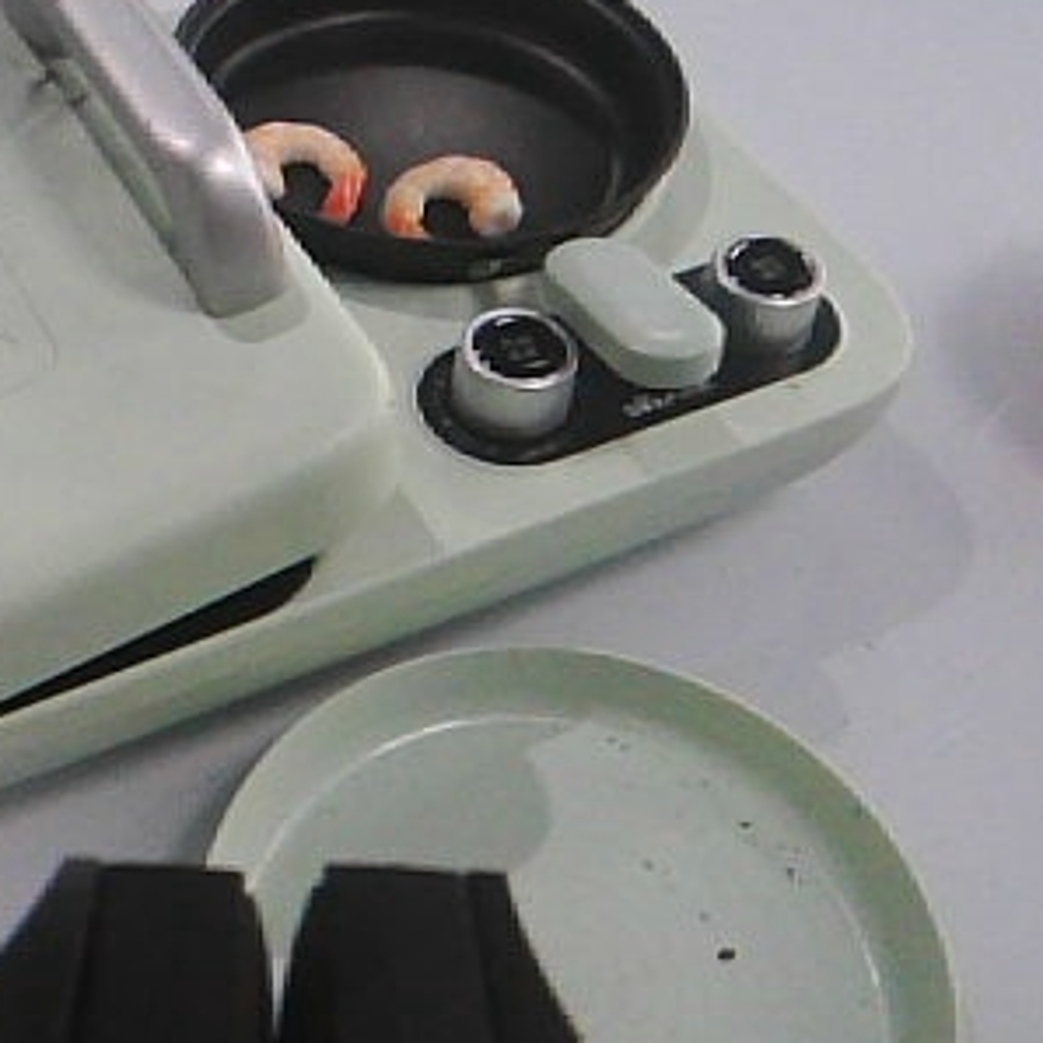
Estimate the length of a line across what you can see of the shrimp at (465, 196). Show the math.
Real size ≈ 4.2 cm
Edges: (386, 196), (519, 196)
Size in pixels = 519 - 386 = 133 px
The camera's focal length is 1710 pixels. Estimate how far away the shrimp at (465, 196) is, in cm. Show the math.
Distance = focal length · real size / size in pixels = 1710 · 4.2 / 133 = 54.0 cm
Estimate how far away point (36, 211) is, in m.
0.443
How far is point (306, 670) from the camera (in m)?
0.465
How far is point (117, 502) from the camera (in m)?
0.395
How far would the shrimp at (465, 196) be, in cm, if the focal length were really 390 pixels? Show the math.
Distance = focal length · real size / size in pixels = 390 · 4.2 / 133 = 12.3 cm
